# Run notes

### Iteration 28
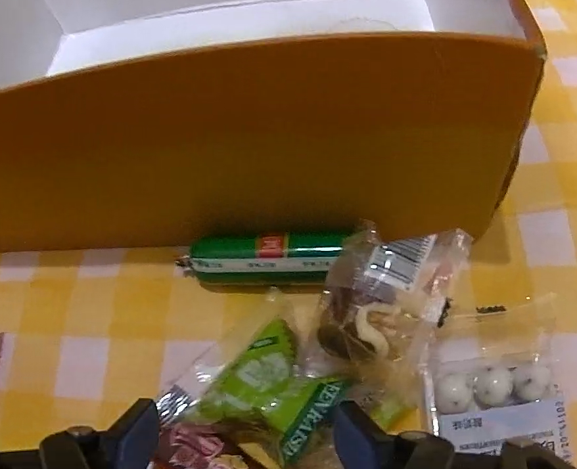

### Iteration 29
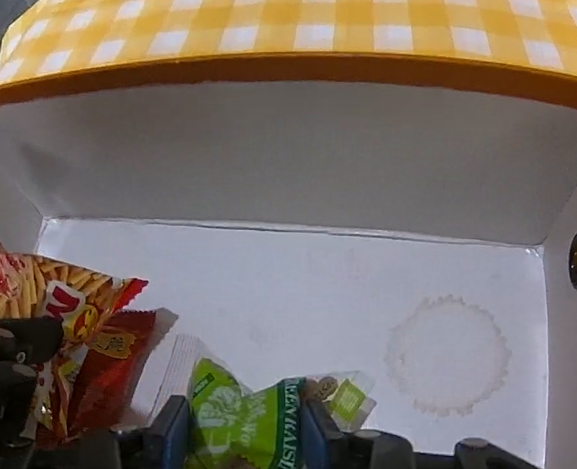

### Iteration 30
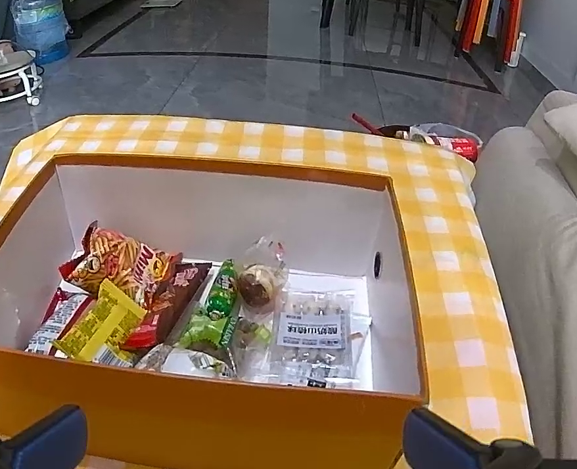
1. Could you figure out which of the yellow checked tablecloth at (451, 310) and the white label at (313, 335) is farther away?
the yellow checked tablecloth
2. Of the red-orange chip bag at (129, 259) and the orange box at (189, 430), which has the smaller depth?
the orange box
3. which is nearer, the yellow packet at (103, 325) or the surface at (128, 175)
the yellow packet at (103, 325)
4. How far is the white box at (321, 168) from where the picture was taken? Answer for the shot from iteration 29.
0.209 m
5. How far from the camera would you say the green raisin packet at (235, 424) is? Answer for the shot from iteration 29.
0.133 m
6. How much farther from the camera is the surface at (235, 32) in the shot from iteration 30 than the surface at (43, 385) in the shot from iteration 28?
2.370 m
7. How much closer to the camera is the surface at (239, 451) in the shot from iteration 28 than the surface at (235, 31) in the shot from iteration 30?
2.430 m
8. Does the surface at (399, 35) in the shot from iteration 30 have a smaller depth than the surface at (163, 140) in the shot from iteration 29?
no
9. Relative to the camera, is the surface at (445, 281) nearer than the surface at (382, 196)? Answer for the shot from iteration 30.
no
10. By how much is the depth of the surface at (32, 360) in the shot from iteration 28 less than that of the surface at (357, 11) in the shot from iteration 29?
0.131 m
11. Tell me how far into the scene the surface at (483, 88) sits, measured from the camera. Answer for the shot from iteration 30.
2.237 m
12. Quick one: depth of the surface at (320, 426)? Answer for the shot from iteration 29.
0.110 m
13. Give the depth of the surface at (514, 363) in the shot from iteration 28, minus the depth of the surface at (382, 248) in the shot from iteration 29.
-0.065 m
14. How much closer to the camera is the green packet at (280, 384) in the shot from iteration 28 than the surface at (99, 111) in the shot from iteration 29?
0.031 m
